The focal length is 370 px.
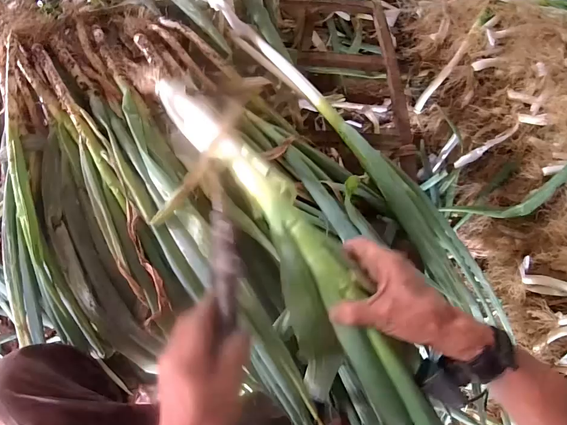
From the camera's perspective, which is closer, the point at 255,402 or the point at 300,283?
the point at 300,283

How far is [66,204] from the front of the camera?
55.0cm

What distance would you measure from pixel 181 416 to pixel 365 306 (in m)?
0.184

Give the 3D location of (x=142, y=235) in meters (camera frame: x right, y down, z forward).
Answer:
(-0.212, 0.034, 0.529)

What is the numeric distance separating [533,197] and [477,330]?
2.083 ft

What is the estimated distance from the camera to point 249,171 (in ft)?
1.392

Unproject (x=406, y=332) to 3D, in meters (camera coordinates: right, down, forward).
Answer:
(0.114, 0.103, 0.306)

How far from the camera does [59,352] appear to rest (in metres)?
0.447

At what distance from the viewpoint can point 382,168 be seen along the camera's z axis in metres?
0.536

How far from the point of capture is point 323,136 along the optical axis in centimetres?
100.7

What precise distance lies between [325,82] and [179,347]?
97.5cm

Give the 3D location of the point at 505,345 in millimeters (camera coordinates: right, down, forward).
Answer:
(217, 117, 288)

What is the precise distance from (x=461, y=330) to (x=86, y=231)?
551mm

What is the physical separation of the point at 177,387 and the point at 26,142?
552 mm

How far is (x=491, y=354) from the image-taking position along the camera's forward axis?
0.937 ft

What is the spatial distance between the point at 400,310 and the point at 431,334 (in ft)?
0.122

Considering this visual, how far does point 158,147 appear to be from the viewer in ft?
1.792

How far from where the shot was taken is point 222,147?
44.2 cm

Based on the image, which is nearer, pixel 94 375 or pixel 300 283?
pixel 300 283

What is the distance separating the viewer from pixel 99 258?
539 millimetres
